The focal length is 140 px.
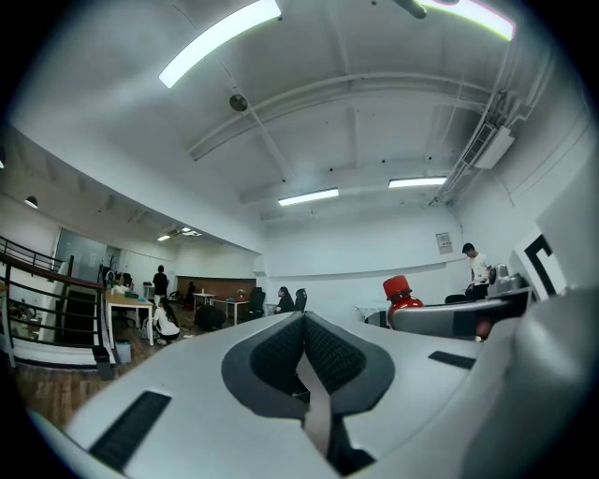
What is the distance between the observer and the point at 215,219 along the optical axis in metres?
2.664

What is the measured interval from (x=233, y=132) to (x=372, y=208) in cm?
367.7

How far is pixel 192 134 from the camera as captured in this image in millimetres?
1804

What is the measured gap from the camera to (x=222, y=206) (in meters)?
2.864

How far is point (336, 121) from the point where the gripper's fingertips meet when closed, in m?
2.635

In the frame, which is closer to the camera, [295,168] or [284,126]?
[284,126]

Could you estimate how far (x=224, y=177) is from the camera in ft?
9.541

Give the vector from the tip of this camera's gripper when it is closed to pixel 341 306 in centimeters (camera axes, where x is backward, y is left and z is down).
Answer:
(-326.8, -99.3, 164.7)

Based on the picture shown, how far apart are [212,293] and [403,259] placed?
6.400m

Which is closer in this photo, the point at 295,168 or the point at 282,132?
the point at 282,132

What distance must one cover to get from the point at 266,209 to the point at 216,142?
2.268 metres

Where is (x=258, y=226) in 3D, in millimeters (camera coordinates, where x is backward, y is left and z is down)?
(-4151, 1303, -406)

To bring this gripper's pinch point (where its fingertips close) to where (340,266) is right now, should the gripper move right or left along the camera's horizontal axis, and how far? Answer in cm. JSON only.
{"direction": "right", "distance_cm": 98.4}

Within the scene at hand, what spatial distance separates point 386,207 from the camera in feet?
11.738

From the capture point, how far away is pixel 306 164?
268.8 centimetres

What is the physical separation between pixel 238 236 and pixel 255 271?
135.2 centimetres

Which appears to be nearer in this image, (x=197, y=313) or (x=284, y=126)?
(x=284, y=126)

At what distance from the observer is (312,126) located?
75.84 inches

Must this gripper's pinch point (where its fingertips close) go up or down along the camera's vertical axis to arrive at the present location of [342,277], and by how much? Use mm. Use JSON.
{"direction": "down", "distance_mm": 915}

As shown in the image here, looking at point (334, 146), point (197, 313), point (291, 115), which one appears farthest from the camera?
point (197, 313)

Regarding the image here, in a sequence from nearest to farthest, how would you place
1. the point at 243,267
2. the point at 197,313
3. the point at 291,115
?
the point at 291,115 < the point at 197,313 < the point at 243,267

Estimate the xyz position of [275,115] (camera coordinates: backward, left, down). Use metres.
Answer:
(-1.651, 0.385, -1.820)

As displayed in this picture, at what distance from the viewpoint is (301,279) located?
151.68 inches

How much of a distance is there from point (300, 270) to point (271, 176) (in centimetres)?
252.9

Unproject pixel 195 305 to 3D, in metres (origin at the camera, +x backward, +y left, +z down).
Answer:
(-4.384, 4.085, 2.497)

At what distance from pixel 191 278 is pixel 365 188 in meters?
7.427

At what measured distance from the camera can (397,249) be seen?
325.4 cm
